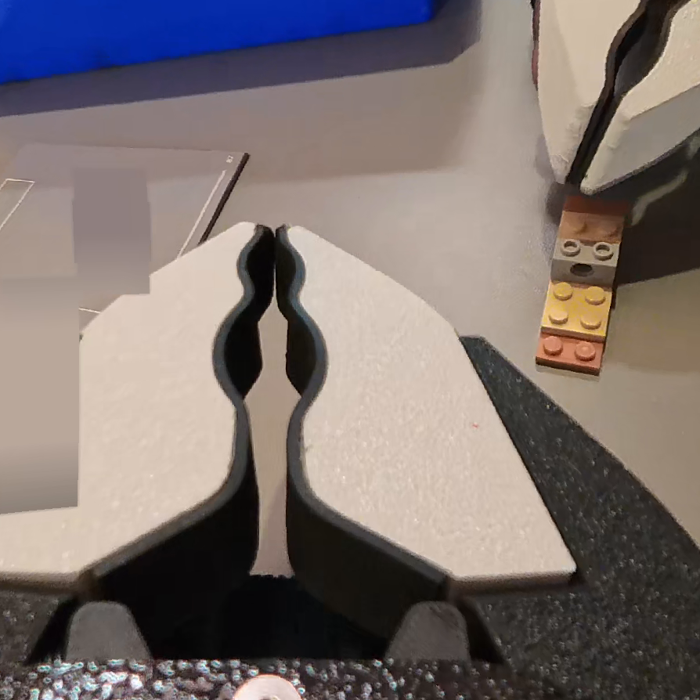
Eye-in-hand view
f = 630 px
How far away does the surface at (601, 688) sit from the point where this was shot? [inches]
The surface at (601, 688) sits about 2.4in away.
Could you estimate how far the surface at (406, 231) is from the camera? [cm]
About 21.6cm.
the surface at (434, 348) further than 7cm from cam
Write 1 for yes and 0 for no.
1
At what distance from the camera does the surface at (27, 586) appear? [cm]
Around 6.1cm.
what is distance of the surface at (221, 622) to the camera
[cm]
Depth: 16.4cm.
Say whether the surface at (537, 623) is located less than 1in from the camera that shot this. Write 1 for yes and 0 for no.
0
